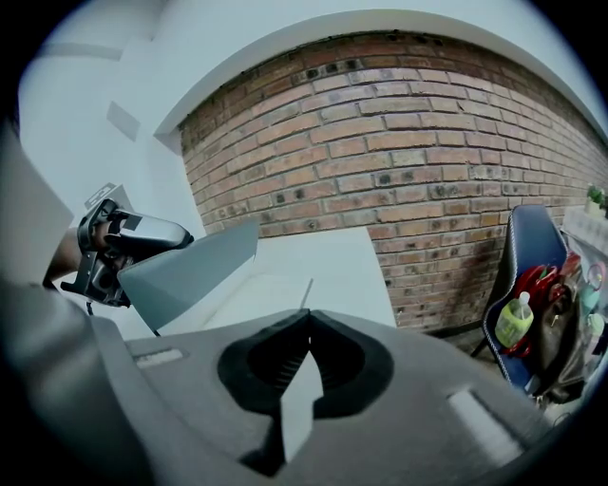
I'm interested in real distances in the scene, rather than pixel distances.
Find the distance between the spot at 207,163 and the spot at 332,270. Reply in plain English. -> The distance separating the spot at 207,163 and the spot at 332,270 is roughly 72.1 cm.
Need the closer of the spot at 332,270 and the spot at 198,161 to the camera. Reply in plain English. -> Comparing the spot at 332,270 with the spot at 198,161, the nearer to the camera is the spot at 332,270.
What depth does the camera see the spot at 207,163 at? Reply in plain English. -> Seen from the camera, the spot at 207,163 lies at a depth of 56.2 cm.
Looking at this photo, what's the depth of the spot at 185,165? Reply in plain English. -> The distance from the camera to the spot at 185,165 is 60.1 cm.
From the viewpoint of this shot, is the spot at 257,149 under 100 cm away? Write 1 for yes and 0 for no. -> 1
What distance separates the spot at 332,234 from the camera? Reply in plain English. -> From where the picture was taken, the spot at 332,234 is about 48.1 cm away.
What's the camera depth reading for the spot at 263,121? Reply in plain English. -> The spot at 263,121 lies at roughly 43.5 cm from the camera.
